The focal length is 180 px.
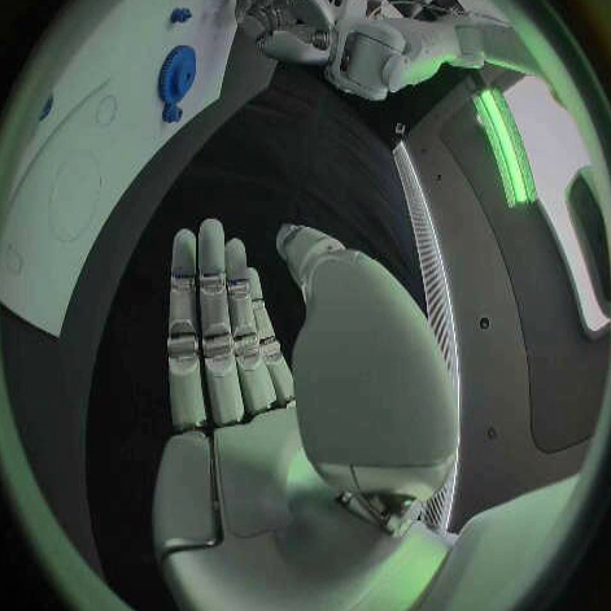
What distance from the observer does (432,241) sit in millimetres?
1243

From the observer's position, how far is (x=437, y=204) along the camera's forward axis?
1281 millimetres

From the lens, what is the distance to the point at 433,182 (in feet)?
4.452

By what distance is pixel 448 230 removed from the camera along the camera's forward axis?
3.756 ft

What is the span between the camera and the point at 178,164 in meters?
0.226

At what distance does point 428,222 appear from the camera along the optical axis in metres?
1.329

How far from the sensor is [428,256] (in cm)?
119.0

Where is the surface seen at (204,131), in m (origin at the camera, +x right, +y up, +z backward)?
(-0.211, 0.292, -0.257)

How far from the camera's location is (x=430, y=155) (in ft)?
4.743

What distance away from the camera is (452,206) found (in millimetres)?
1134
